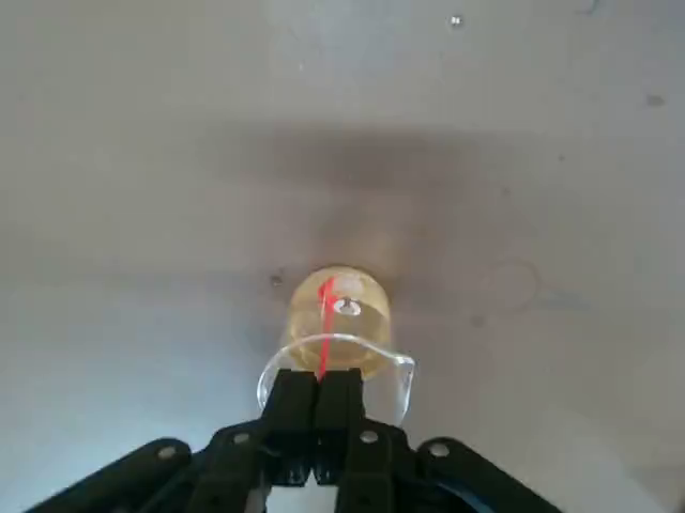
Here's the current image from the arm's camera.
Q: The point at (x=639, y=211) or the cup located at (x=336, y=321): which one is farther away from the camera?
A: The point at (x=639, y=211) is the farther one.
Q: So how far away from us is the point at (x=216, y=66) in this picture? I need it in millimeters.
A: Depth: 239 millimeters.
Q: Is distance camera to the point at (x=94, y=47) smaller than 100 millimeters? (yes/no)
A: No
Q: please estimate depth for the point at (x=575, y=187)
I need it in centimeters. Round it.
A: 26 centimeters.
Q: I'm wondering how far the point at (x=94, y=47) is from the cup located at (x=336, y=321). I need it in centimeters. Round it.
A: My estimate is 21 centimeters.
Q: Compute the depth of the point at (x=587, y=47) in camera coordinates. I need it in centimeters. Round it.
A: That's 23 centimeters.
